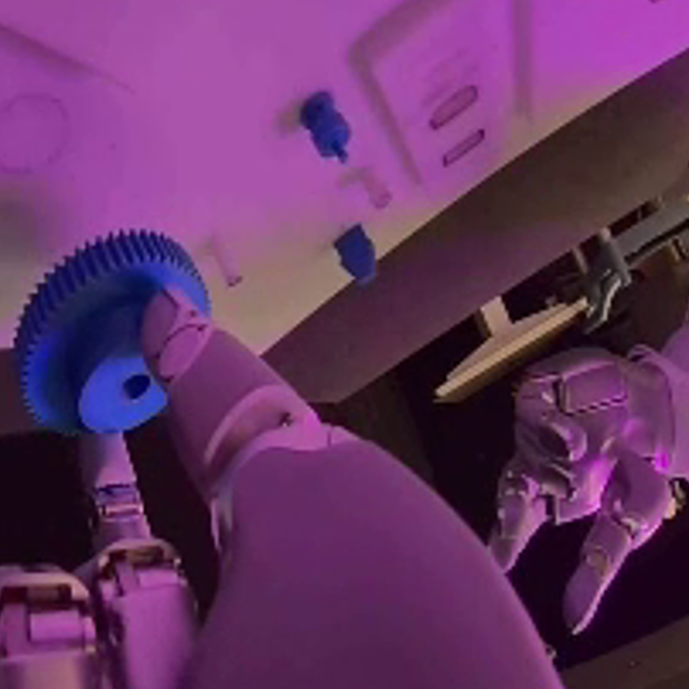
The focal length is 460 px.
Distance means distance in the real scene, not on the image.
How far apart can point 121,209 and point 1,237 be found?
0.042 meters

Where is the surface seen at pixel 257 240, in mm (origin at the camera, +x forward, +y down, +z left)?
(225, -41, 40)

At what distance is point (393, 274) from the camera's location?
1.252ft

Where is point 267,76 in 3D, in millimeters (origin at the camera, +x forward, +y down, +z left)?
(145, -71, 21)

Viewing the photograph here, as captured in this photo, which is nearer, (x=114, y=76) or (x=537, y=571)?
(x=114, y=76)

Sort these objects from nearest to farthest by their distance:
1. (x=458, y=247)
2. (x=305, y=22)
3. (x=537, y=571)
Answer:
(x=305, y=22) < (x=458, y=247) < (x=537, y=571)

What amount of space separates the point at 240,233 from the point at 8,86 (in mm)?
125

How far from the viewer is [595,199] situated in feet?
1.589

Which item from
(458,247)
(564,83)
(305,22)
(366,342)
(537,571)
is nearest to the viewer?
(305,22)

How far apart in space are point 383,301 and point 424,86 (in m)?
0.256

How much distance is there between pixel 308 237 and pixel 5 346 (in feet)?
0.513

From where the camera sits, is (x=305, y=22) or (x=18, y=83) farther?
(x=305, y=22)

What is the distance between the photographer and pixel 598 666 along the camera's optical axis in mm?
2384

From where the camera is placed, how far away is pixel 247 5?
0.384ft

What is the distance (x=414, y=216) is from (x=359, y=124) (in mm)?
114

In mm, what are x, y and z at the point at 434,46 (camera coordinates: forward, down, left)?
(162, -87, -35)

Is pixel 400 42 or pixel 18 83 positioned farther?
pixel 400 42

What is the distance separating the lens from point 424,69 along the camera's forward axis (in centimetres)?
17.1

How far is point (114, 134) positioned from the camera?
0.125 m

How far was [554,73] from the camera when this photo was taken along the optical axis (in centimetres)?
21.8

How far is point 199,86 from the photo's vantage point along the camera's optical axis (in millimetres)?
132

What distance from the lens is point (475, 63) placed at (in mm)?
183

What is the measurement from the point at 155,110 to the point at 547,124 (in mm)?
234
